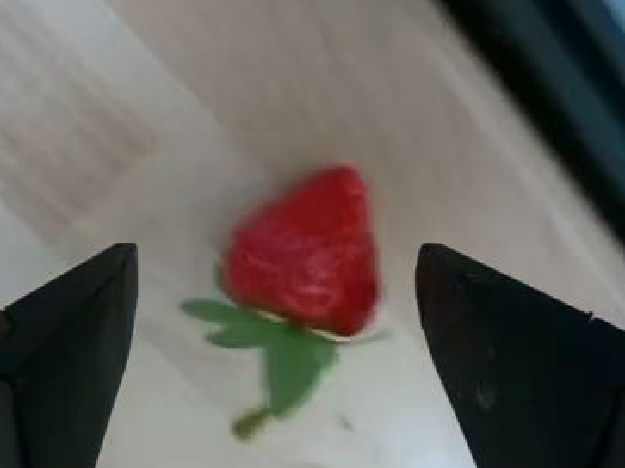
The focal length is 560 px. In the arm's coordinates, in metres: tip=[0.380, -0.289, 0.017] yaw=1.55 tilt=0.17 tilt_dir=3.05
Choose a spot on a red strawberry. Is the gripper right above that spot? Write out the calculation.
Red strawberry: at (300, 260)
Spot straight below the gripper: (282, 270)
Offset right in the image ~ 0.003 m
Offset up in the image ~ 0.003 m
Image right, in the arm's axes = (cos(yaw), sin(yaw)) = (cos(1.55), sin(1.55)) = (0.021, 1.000)
Image up, in the arm's axes = (-sin(yaw), cos(yaw)) = (-1.000, 0.021)
Move = offset right * image right + offset up * image up = 0.003 * (0.021, 1.000) + 0.003 * (-1.000, 0.021) = (-0.003, 0.003) m
Goal = tip + move = (0.380, -0.289) + (-0.003, 0.003) = (0.377, -0.286) m
Length of the move = sqrt((-0.003)**2 + 0.003**2) = 0.004 m
Lined up (within 0.02 m)? 0.004 < 0.02, so yes
